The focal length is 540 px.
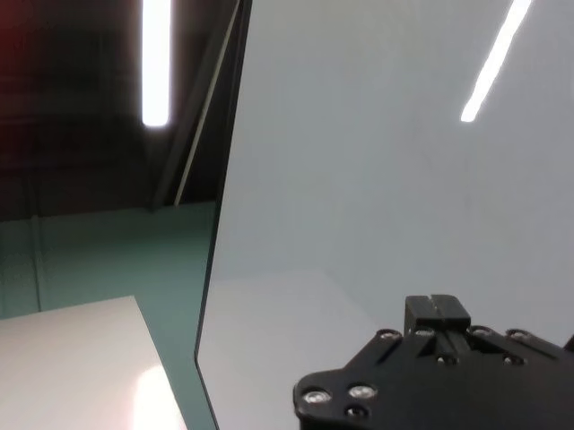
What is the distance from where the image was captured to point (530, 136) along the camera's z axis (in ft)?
0.890

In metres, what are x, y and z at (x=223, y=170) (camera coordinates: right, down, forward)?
(-0.096, -0.070, 0.724)

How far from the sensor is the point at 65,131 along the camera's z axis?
7.724 ft

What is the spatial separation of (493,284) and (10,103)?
2323 millimetres

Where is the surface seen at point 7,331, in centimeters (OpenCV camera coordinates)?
(-87.8, 33.3, 167.1)

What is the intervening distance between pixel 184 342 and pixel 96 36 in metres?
1.284

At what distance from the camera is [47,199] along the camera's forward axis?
7.775 feet

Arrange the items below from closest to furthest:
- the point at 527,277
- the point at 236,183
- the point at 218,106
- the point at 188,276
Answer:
the point at 527,277, the point at 236,183, the point at 188,276, the point at 218,106

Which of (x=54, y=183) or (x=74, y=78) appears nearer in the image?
(x=74, y=78)

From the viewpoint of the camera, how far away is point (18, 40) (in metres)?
2.070

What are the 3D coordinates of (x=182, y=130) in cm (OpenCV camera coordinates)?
(-45.9, -37.6, 220.9)

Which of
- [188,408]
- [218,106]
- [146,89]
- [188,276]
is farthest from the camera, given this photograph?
[218,106]

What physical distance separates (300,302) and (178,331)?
1.432m

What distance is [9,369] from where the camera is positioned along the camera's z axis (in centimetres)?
154.4

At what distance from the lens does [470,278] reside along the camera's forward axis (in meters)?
0.320

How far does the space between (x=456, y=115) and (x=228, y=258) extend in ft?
1.569

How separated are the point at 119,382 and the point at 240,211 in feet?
3.527

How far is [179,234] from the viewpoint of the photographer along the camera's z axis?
237.5 centimetres

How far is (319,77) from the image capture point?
45.6 cm

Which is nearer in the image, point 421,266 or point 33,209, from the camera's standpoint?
point 421,266

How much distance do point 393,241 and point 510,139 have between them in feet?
0.408

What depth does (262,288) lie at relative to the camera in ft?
2.072

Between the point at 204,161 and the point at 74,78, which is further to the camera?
the point at 204,161
